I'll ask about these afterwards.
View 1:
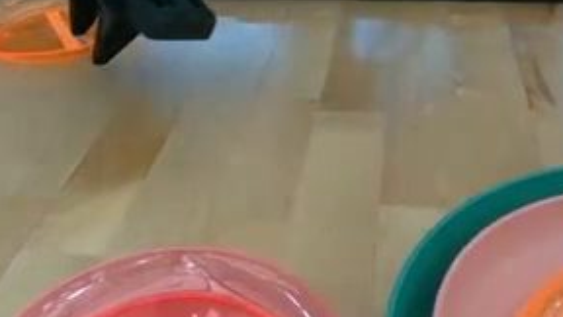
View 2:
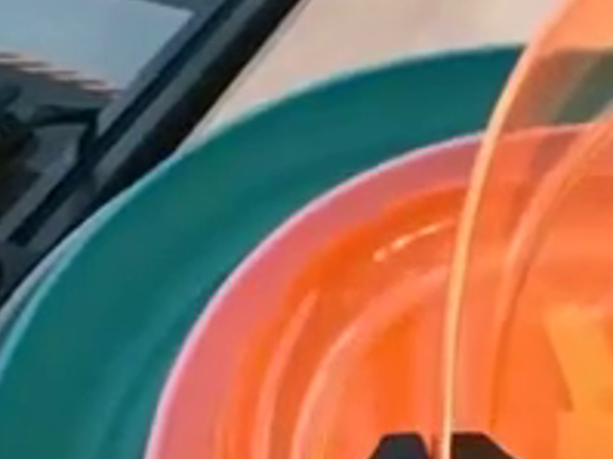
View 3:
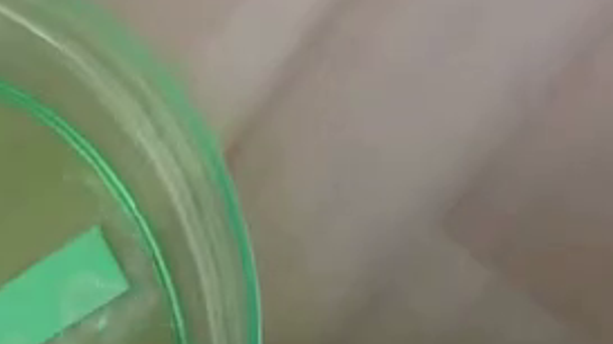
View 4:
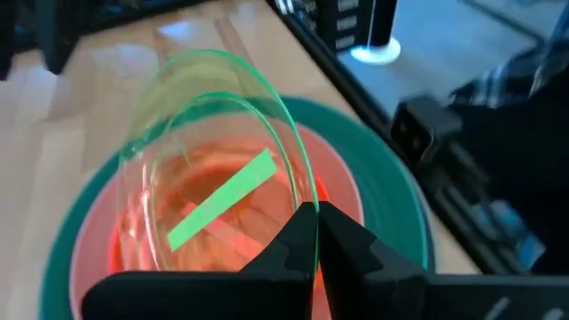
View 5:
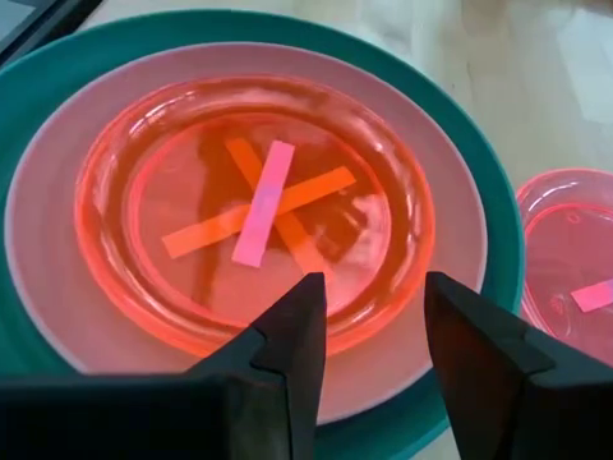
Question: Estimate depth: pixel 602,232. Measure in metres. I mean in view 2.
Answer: 0.152 m

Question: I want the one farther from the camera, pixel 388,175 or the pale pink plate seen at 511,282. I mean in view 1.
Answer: Pixel 388,175

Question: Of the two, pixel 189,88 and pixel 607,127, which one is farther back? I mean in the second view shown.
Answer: Pixel 189,88

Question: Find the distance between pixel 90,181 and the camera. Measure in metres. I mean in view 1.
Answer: 0.389 m

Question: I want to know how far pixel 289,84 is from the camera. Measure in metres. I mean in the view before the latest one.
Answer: 0.345 m

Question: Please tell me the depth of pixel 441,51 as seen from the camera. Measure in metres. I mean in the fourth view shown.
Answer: 1.539 m

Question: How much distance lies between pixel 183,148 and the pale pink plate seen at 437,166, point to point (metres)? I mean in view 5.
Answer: 0.123 m

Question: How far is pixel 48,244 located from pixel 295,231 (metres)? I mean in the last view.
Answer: 0.098 m

